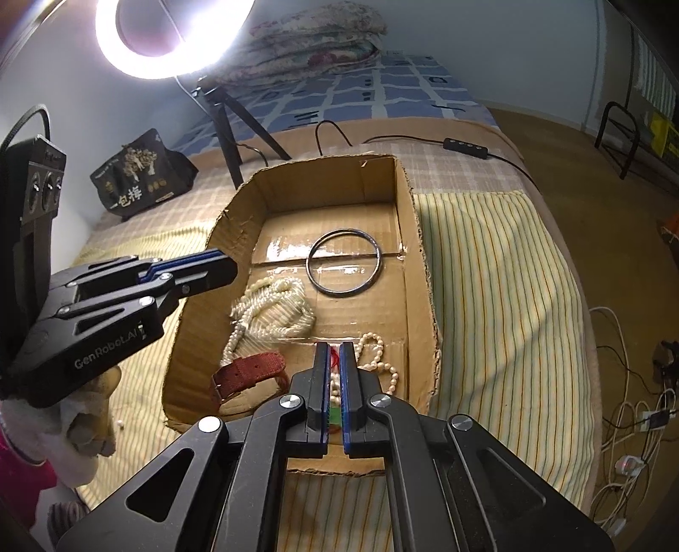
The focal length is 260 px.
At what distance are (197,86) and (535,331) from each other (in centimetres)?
48.4

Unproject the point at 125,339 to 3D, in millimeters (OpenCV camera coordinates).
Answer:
(-84, 23, 78)

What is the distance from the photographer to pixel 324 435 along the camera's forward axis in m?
0.070

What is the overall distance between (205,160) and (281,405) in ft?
1.871

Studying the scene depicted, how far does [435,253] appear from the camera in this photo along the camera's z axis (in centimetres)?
23.0

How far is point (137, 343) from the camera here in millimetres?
84

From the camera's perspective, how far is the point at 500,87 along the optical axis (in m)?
0.957

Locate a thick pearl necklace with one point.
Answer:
[276, 308]

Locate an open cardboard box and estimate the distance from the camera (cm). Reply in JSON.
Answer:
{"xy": [418, 255], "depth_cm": 17.3}

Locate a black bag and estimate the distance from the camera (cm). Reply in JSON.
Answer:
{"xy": [142, 174], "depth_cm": 37.1}

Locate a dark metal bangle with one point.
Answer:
(344, 266)

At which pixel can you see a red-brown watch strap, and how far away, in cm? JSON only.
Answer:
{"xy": [251, 374], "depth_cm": 14.4}

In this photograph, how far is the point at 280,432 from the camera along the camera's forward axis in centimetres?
6.5

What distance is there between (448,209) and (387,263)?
9.9 centimetres

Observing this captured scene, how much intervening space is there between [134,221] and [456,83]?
0.963 meters

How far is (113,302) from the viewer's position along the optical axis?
0.291 feet

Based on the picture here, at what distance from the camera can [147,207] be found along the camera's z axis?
42.3 centimetres

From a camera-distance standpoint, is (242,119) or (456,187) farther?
(242,119)

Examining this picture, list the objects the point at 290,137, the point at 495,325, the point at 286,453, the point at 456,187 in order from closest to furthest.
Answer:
the point at 286,453, the point at 495,325, the point at 456,187, the point at 290,137

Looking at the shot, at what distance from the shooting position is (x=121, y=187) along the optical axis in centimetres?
37.8

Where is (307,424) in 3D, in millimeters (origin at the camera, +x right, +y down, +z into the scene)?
(-8, 45, 73)

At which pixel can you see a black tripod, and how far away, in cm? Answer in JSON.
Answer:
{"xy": [224, 123], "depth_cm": 29.6}
